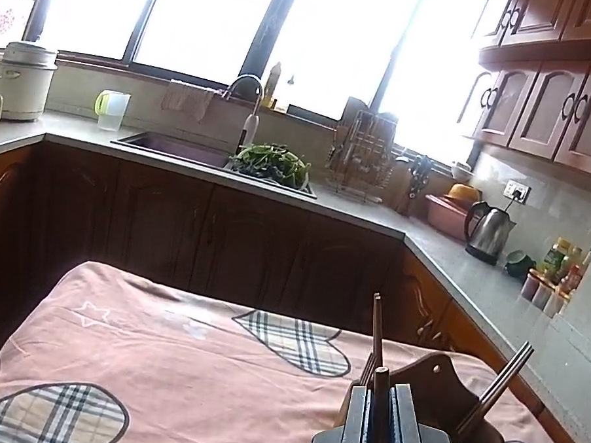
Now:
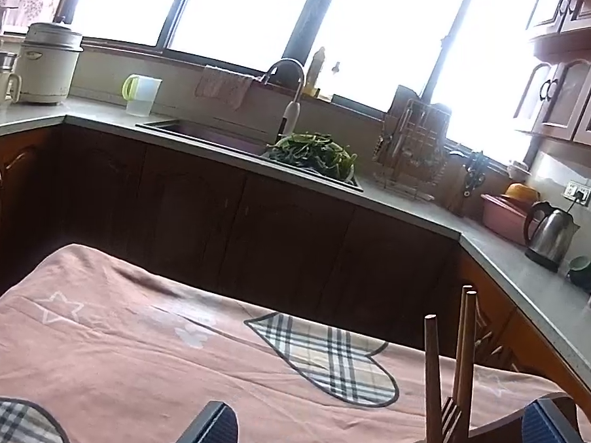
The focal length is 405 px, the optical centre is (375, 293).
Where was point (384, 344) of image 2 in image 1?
[338, 331]
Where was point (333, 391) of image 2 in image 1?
[302, 366]
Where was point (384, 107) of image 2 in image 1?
[336, 116]
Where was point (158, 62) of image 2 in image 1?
[126, 76]
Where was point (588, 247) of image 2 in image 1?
[524, 241]
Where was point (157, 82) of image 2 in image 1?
[126, 98]
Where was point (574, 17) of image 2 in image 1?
[514, 31]
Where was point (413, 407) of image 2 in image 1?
hidden
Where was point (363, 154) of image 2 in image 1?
[317, 161]
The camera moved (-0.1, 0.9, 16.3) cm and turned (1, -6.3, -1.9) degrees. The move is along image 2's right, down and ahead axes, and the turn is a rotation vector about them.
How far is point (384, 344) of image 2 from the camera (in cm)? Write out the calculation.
Match in image 1: (338, 331)
Lens distortion: small
With the camera's turn undone = (338, 331) rotated by (-1, 6.3, 1.9) degrees = (381, 337)
Shift in y = 337 − 344 = -7 px, too small to triangulate
Estimated depth ≈ 55.6 cm
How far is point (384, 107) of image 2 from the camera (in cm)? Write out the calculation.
Match in image 1: (336, 116)
Lens distortion: too large to triangulate
Estimated depth ≈ 182.2 cm
